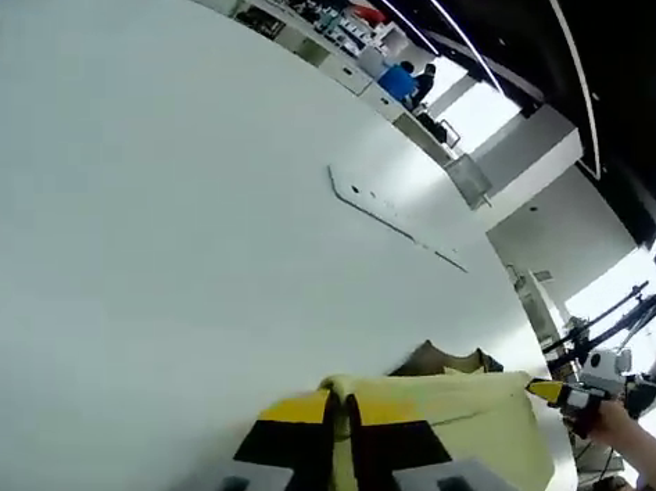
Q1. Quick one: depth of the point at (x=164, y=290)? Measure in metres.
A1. 0.114

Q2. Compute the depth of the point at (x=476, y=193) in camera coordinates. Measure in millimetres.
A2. 2550

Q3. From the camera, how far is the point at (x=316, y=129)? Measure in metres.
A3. 0.364

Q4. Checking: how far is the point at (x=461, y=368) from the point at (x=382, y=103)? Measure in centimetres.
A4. 224.9

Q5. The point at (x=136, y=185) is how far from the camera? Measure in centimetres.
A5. 13.3

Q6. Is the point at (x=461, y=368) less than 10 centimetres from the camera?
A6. No.

